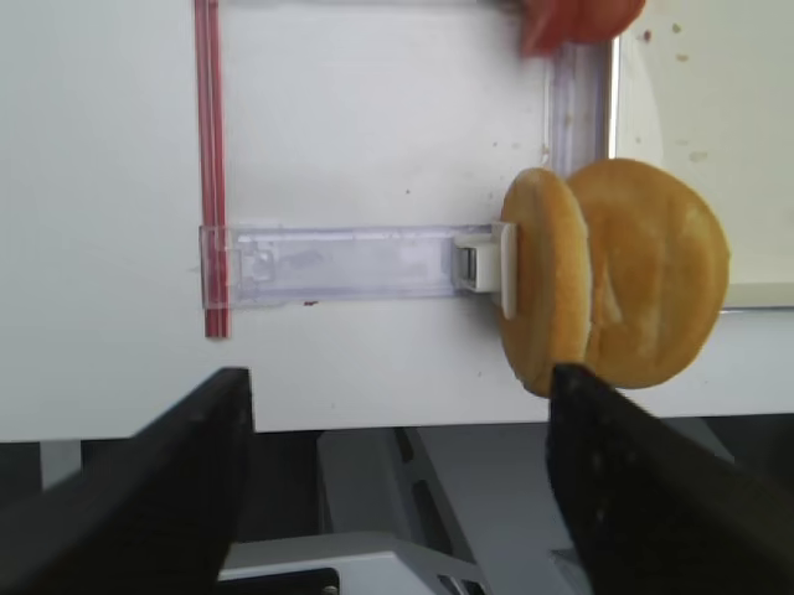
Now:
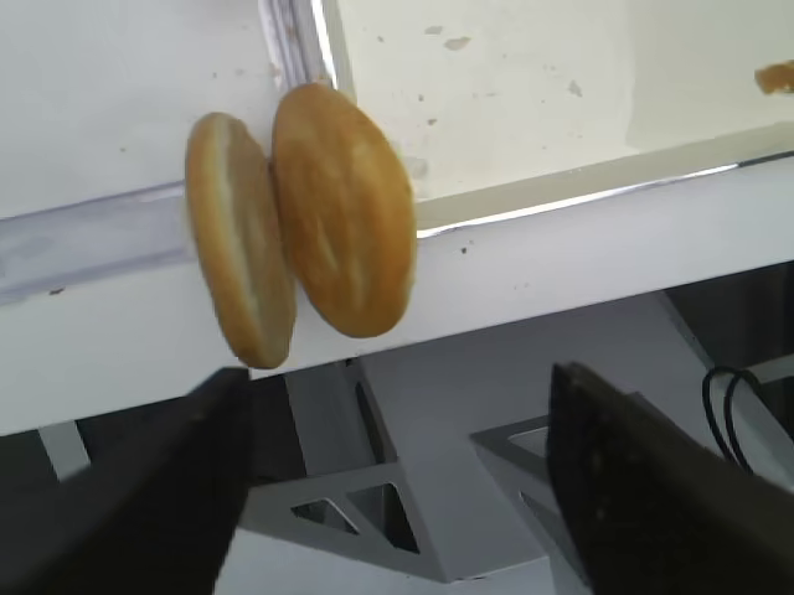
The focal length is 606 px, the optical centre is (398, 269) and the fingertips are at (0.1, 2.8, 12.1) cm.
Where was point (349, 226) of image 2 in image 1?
[658, 279]
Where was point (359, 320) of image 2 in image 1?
[635, 369]
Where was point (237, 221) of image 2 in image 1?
[589, 253]
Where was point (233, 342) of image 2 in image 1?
[541, 364]
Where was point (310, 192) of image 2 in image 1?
[604, 248]
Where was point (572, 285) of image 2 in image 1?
[761, 389]
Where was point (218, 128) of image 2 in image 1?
[559, 178]
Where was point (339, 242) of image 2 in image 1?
[636, 293]
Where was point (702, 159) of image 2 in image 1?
out of view
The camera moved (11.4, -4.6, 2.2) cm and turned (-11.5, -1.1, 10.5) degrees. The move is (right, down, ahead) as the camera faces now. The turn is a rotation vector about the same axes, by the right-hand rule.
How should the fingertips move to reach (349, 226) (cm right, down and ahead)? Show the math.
In image 1: (658, 279)
Lens distortion: small
Without the rotation = (658, 279) rotated by (11.5, 1.1, -10.5) degrees = (665, 105)
Disparity in x = 665 - 349 = 316 px
Pixels from centre = 665 - 398 = 267 px
Depth = (focal length · move right - pixels from centre · move ahead) / disparity = (606 · 11.4 - 267 · 2.2) / 316 = (6908.4 - 587.4) / 316 = 6321 / 316 = 20.0 cm
Right of the camera = (x - centre x) · depth / focal length = (349 - 398) · 20.0 / 606 = -1.6 cm
Down from the camera = (y - centre y) · depth / focal length = (226 - 269) · 20.0 / 606 = -1.4 cm
Offset = (right, down, depth) - fingertips = (-1.6, -1.4, 20.0) - (0.1, 2.8, 12.1) = (-1.7, -4.2, 7.9) cm
If I closed now, would that point be between the fingertips? no
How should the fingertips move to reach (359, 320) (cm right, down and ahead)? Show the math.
In image 1: (635, 369)
Lens distortion: small
Without the rotation = (635, 369) rotated by (11.5, 1.1, -10.5) degrees = (650, 202)
Disparity in x = 650 - 359 = 291 px
Pixels from centre = 650 - 398 = 252 px
Depth = (focal length · move right - pixels from centre · move ahead) / disparity = (606 · 11.4 - 252 · 2.2) / 291 = (6908.4 - 554.4) / 291 = 6354 / 291 = 21.8 cm
Right of the camera = (x - centre x) · depth / focal length = (359 - 398) · 21.8 / 606 = -1.4 cm
Down from the camera = (y - centre y) · depth / focal length = (320 - 269) · 21.8 / 606 = 1.8 cm
Offset = (right, down, depth) - fingertips = (-1.4, 1.8, 21.8) - (0.1, 2.8, 12.1) = (-1.5, -1.0, 9.7) cm
If I closed now, would that point be between the fingertips? no
